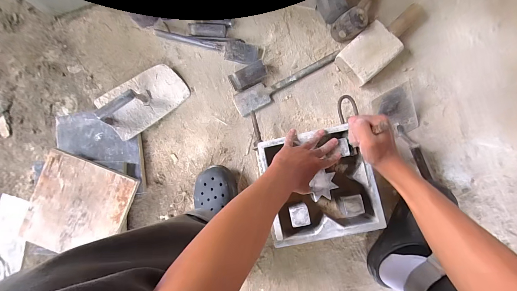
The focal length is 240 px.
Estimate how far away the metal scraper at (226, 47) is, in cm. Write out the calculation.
Edges: (153, 30), (260, 57)
Physical size ≈ 31.9 cm
Size in pixels = √((260 - 153)² + (57 - 30)²) = 110 px
Distance = focal length · physical size / size in pixels = 240 · 31.9 / 110 = 69.6 cm
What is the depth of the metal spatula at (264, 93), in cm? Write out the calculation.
Edges: (234, 104), (339, 52)
Physical size ≈ 32.5 cm
Size in pixels = √((339 - 234)² + (104 - 52)²) = 117 px
Distance = focal length · physical size / size in pixels = 240 · 32.5 / 117 = 66.7 cm
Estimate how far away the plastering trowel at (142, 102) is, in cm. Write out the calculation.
Edges: (106, 123), (180, 77)
Physical size ≈ 23.7 cm
Size in pixels = √((180 - 106)² + (123 - 77)²) = 87 px
Distance = focal length · physical size / size in pixels = 240 · 23.7 / 87 = 65.4 cm
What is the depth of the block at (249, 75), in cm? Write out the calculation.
Edges: (231, 84), (266, 67)
Physical size ≈ 10.8 cm
Size in pixels = √((266 - 231)² + (84 - 67)²) = 39 px
Distance = focal length · physical size / size in pixels = 240 · 10.8 / 39 = 66.5 cm
